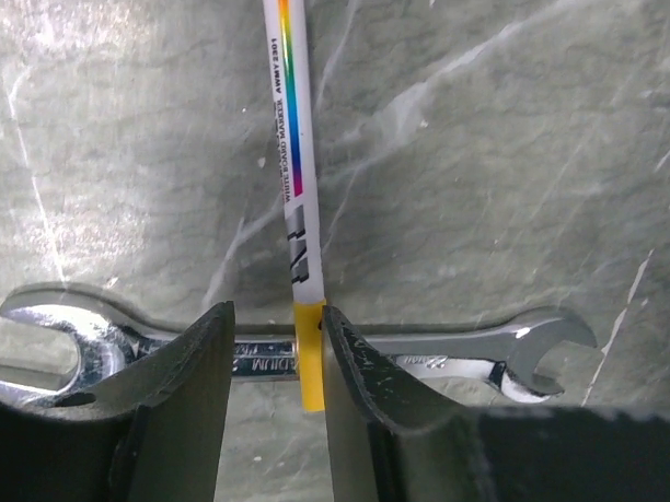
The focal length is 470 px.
The depth of the steel wrench at <447, 348> is 18.6 cm.
From where the picture was taken, the white marker at <293, 137> is about 13.7 cm away.
Point <646, 467> lies at roughly 3.4 cm from the camera.
Along the camera's viewing axis, point <452, 118> is 15.3 cm out.
The scene depth at point <628, 276> is 19.8 cm.
The image puts point <399, 91> at a depth of 14.5 cm.
